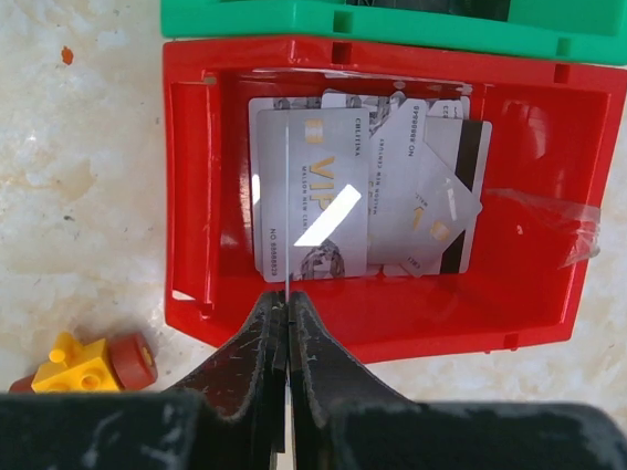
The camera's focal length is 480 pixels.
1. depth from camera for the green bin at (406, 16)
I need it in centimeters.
Close to 16 centimeters.
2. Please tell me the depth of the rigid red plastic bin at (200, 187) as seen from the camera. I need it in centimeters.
The rigid red plastic bin at (200, 187) sits about 19 centimeters away.
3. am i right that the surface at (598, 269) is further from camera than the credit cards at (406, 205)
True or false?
true
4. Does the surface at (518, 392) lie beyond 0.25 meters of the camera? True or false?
true
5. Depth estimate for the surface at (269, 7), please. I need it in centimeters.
Around 15 centimeters.
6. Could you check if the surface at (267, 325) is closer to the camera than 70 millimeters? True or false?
false
